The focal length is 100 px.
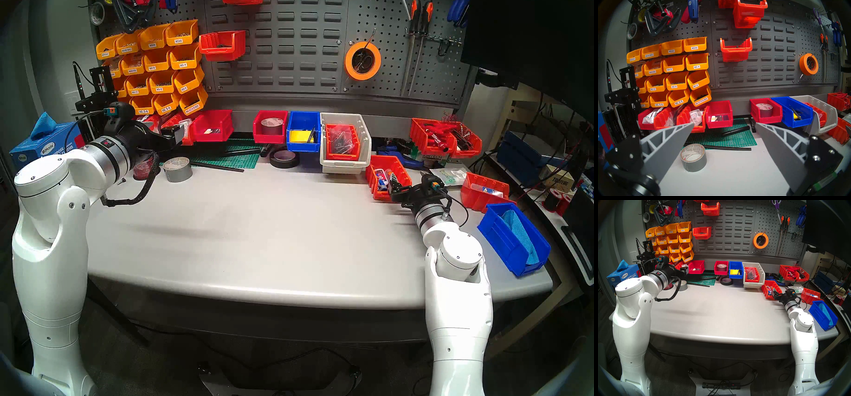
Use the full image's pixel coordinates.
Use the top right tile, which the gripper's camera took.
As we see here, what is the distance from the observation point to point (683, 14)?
0.311m

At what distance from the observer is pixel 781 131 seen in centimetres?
7.5

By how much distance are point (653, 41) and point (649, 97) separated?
29.0 centimetres

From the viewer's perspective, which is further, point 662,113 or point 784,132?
point 662,113

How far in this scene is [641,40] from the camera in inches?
16.19

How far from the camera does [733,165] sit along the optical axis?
31.2 centimetres

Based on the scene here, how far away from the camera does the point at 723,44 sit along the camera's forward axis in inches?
12.57

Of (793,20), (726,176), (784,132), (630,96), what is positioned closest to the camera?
(784,132)

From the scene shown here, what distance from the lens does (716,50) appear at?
1.465 feet

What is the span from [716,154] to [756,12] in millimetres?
542

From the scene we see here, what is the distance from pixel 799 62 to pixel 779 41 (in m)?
0.163

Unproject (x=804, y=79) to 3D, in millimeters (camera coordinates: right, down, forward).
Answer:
(475, -112, 503)

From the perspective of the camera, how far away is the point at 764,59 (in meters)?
0.466

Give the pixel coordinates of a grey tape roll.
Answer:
(693, 157)

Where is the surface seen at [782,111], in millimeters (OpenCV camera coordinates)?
(253, 57, 397)

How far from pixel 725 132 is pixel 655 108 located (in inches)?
14.80

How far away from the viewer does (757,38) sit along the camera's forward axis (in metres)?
0.438

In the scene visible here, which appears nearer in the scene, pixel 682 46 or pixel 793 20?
pixel 682 46
